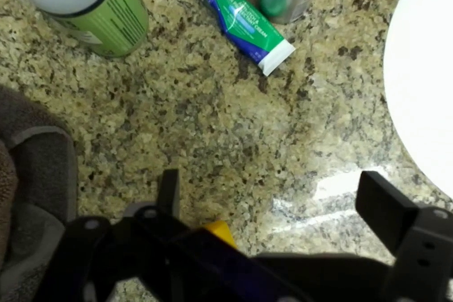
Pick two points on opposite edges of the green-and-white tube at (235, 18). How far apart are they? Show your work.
Actual span ≈ 3.4 cm
Edge pixels: (222, 31), (250, 4)
Apparent span = √((250 − 222)² + (31 − 4)²) = 39 px
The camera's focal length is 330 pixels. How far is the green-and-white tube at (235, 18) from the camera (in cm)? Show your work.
Distance from the camera = focal length × actual span ÷ apparent span = 330 × 3.4 ÷ 39 = 28.8 cm
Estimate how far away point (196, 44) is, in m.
0.312
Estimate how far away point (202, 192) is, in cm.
30.3
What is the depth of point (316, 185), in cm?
29.6
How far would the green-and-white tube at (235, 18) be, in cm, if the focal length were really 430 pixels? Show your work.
Distance from the camera = focal length × actual span ÷ apparent span = 430 × 3.4 ÷ 39 = 37.5 cm
